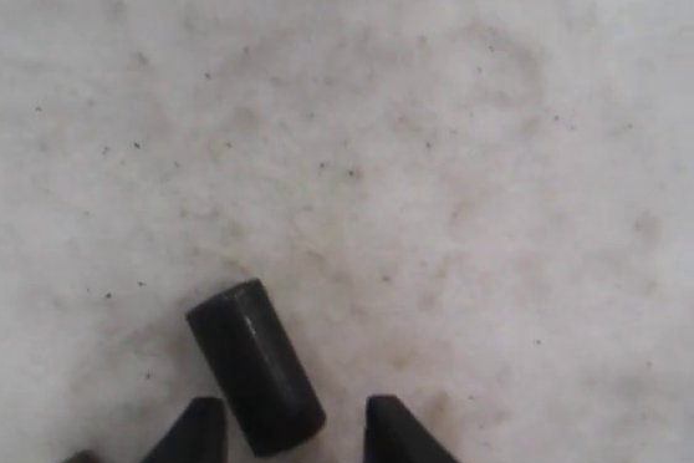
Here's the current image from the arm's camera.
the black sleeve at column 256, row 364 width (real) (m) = 0.017
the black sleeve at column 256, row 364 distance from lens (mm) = 123
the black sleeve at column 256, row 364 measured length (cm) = 3.5
